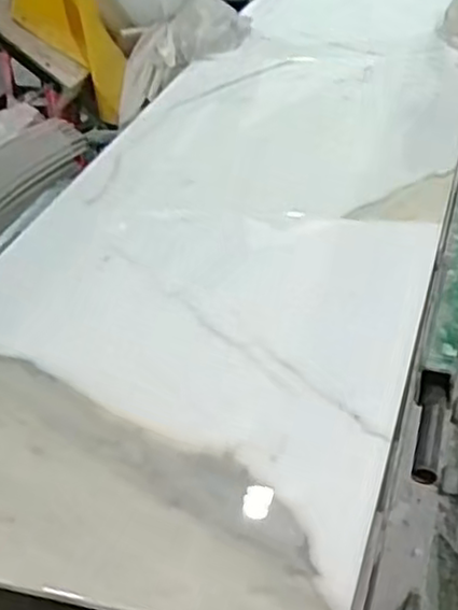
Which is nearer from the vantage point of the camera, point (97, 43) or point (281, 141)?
point (281, 141)

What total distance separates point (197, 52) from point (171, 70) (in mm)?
78

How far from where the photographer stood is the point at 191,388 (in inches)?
32.05

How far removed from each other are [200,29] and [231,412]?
1133 millimetres

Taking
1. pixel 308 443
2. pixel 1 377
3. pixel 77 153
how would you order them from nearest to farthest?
pixel 308 443, pixel 1 377, pixel 77 153

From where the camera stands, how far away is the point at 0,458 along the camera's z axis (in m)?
0.775

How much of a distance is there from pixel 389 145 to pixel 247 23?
68.5 centimetres

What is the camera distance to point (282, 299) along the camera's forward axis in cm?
92.2

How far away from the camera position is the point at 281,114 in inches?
55.77

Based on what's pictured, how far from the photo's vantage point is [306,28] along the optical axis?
5.645ft

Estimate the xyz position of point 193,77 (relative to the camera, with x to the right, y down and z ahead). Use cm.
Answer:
(-7.4, -48.0, 161.6)

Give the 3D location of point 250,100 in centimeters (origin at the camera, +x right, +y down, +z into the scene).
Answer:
(4.2, -39.6, 147.4)

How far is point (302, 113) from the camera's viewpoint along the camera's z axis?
1412mm

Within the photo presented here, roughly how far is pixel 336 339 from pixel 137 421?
235 millimetres

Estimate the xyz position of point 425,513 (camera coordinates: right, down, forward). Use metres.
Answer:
(0.218, 0.232, 0.826)

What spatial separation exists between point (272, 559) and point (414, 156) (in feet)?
2.568

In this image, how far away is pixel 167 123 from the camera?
4.702 ft

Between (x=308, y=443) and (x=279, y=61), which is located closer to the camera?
(x=308, y=443)

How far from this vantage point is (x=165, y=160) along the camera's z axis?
1.271 meters

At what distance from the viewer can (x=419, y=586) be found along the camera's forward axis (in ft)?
2.495

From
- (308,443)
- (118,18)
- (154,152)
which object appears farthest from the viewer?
(118,18)

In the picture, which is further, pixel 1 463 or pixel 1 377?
pixel 1 377

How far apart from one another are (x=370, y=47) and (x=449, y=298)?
896 mm
